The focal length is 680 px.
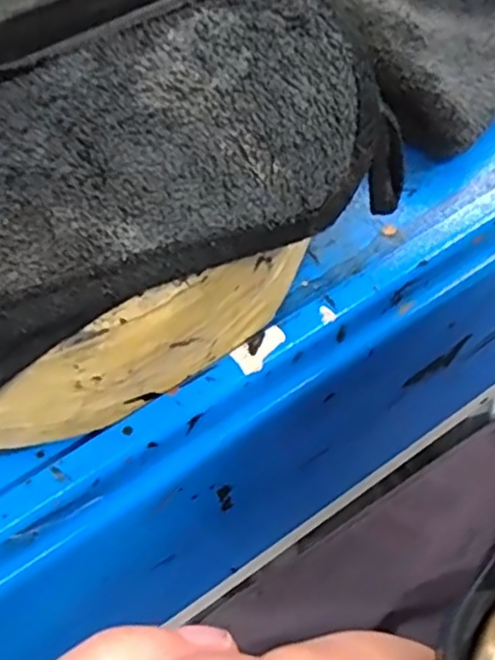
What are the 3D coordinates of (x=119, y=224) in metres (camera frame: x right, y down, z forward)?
(-0.025, -0.020, 0.140)

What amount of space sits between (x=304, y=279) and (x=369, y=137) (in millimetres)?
54

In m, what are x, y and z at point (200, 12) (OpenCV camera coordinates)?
(-0.010, -0.073, 0.168)

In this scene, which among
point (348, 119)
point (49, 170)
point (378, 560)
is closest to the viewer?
point (49, 170)

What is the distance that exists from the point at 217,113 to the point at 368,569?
35.2 centimetres

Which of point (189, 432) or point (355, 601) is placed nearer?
point (189, 432)

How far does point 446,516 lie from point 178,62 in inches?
14.23

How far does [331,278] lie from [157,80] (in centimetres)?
8.0

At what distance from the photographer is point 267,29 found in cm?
16.5

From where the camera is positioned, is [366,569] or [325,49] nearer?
[325,49]

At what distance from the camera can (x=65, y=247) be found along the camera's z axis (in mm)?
137

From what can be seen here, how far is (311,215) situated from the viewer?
0.510ft

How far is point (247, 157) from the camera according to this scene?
0.149 metres

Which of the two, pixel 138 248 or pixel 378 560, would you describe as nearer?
pixel 138 248

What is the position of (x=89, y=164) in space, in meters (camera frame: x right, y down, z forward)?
(-0.031, -0.033, 0.144)

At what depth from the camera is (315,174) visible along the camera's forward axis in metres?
0.155

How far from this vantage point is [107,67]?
0.156m

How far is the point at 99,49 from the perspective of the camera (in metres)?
0.158

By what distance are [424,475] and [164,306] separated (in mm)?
327

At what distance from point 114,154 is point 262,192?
0.031m

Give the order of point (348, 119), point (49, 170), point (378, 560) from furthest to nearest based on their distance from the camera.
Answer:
1. point (378, 560)
2. point (348, 119)
3. point (49, 170)

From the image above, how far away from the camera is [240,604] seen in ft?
1.341
